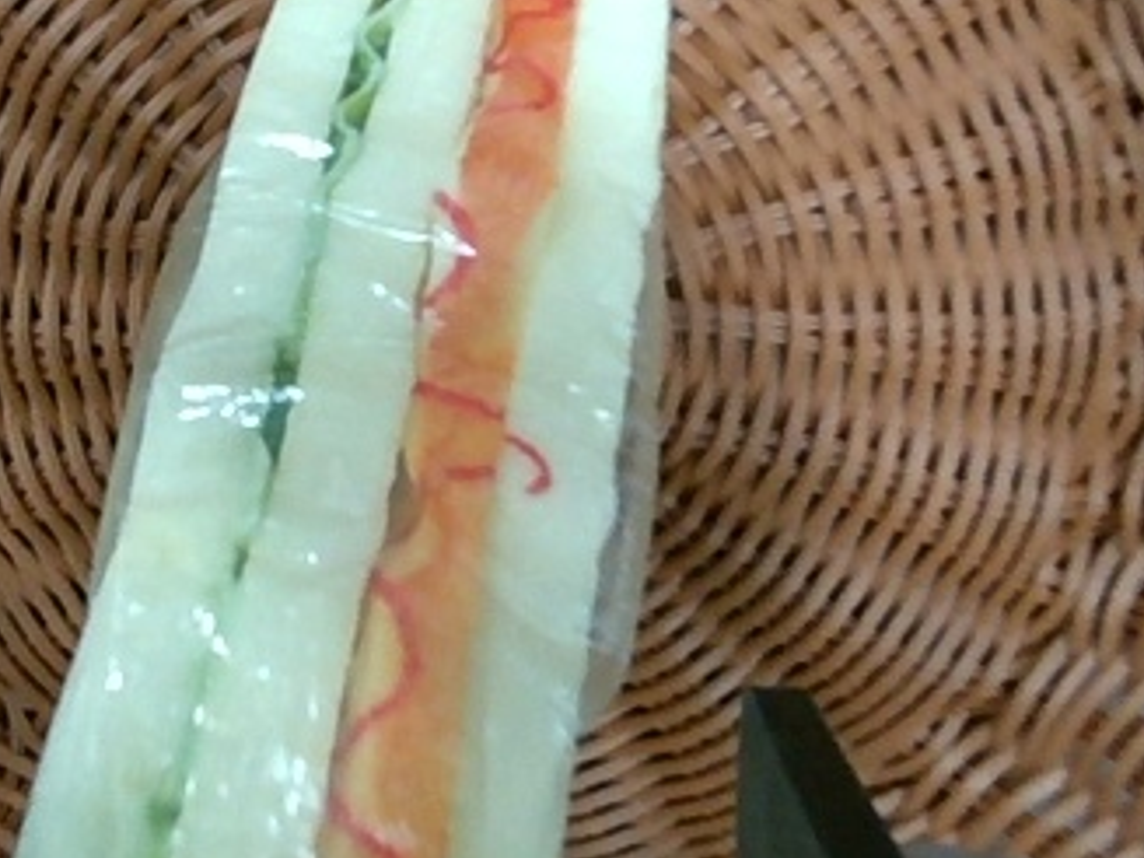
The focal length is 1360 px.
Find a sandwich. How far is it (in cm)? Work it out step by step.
Pixel: (407, 541)
Edge pixels: (125, 445), (613, 534)
Apparent size = sqrt((613 - 125)^2 + (534 - 445)^2) = 496 px
Real size: about 5.1 cm
Distance = focal length * real size / apparent size = 1360 * 5.1 / 496 = 14.0 cm
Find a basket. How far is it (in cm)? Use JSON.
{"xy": [1005, 113], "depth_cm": 20.4}
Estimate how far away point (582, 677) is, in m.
0.132
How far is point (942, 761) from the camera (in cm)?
22.2
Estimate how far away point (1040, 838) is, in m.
0.207
